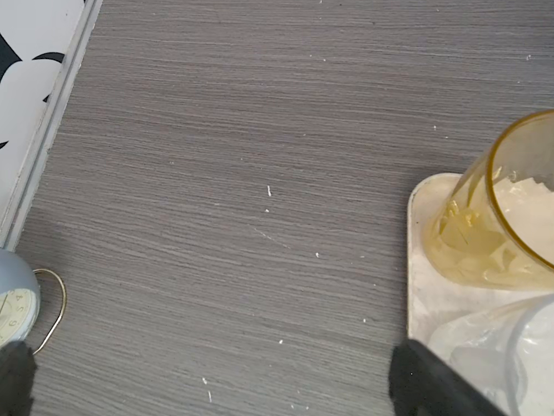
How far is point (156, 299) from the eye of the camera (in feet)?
1.083

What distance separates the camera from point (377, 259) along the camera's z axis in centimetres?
34.1

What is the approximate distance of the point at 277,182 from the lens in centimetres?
35.7

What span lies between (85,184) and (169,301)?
0.142 metres

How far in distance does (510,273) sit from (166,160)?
0.278 m

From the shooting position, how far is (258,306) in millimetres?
331

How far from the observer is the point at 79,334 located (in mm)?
322

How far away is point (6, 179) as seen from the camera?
38.7 centimetres

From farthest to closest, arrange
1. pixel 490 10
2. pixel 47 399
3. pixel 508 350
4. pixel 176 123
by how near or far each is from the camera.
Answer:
pixel 490 10 > pixel 176 123 > pixel 47 399 > pixel 508 350

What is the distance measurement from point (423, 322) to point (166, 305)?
0.206m

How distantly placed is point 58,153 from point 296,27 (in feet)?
0.953

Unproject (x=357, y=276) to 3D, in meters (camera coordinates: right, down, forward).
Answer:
(0.062, 0.050, 0.338)

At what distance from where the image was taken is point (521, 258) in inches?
8.40

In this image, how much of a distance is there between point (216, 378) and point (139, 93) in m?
0.272

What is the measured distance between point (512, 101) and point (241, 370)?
1.070 ft

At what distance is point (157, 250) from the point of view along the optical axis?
34.1 cm

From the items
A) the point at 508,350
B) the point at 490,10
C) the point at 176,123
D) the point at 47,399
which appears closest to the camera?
the point at 508,350

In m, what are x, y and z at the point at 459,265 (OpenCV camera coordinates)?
(0.121, 0.034, 0.297)

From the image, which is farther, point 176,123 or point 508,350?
point 176,123

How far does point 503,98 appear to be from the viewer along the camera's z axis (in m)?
0.378

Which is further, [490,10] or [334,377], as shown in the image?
[490,10]

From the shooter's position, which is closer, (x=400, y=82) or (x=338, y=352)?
(x=338, y=352)

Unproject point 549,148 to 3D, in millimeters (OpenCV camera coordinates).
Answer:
(146, -33, 238)
